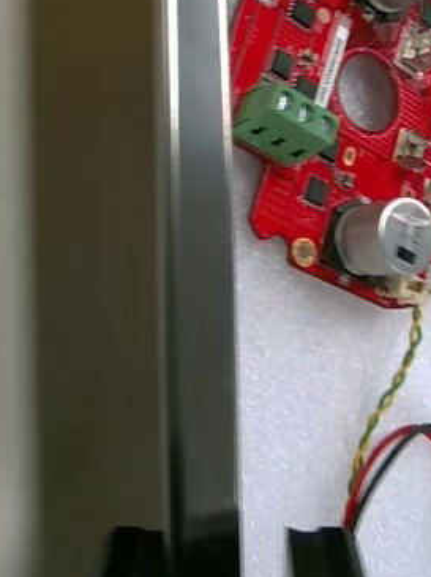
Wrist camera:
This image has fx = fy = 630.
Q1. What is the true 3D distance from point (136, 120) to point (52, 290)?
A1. about 41 mm

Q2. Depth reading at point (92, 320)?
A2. about 131 mm

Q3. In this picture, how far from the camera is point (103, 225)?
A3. about 131 mm

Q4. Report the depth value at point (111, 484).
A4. about 135 mm

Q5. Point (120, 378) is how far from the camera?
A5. about 135 mm

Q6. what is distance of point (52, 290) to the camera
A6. about 125 mm

